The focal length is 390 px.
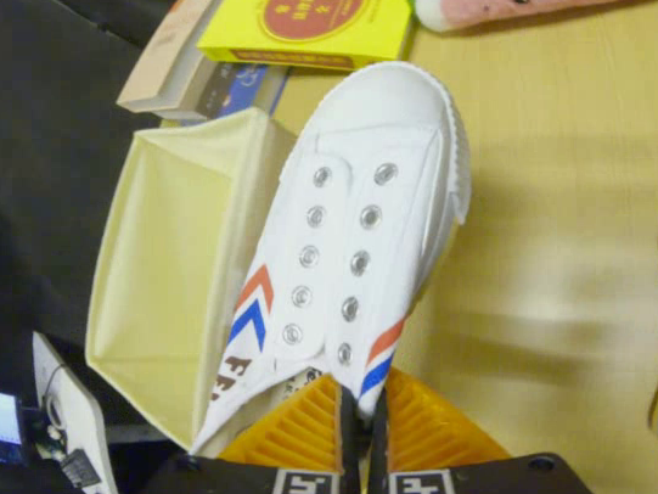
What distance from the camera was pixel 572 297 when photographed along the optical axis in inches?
9.90

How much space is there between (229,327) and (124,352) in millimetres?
220

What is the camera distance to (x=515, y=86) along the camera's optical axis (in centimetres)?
31.2

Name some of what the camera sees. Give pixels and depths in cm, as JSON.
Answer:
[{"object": "open cream storage box", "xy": [168, 260], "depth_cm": 41.3}, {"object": "held shoe", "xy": [344, 236], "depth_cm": 13.7}, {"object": "wooden table", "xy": [594, 114], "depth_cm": 26.4}, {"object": "yellow box", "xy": [314, 11], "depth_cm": 37.7}]

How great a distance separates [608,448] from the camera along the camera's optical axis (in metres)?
0.201

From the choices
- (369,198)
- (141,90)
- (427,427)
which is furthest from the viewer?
(141,90)

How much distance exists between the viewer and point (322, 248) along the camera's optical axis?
5.60 inches

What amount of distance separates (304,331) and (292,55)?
37.8cm

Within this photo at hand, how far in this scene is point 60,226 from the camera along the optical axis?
2.887 ft

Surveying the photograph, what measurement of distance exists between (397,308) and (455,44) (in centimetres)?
37.8

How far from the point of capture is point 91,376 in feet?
3.121

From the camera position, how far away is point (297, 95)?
0.466 m

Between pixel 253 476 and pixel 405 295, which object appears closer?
pixel 253 476

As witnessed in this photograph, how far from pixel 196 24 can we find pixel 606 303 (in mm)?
626

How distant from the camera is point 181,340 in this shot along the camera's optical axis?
42.1 centimetres

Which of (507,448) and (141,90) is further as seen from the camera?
(141,90)

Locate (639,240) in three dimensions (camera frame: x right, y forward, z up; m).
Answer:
(0.232, 0.229, -0.003)

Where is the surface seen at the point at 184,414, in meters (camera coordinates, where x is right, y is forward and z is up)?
(-0.123, 0.284, -0.163)
